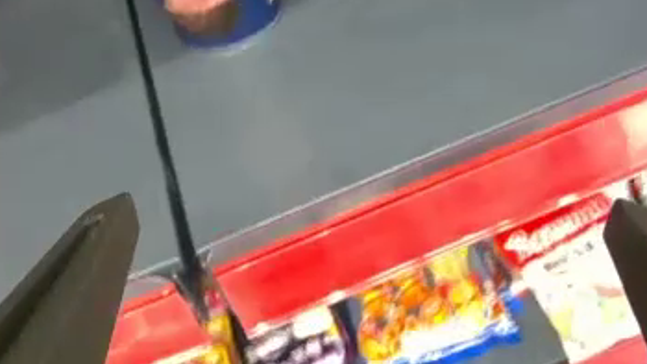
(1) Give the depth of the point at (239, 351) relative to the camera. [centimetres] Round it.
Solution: It's about 67 cm away.
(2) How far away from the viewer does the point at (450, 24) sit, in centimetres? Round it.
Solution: I'd estimate 32 cm.
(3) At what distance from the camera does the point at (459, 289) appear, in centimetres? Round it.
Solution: Around 63 cm.
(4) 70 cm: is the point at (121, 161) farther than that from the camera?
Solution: no
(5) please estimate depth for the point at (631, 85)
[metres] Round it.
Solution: It's about 0.27 m away.
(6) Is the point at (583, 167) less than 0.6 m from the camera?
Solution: yes
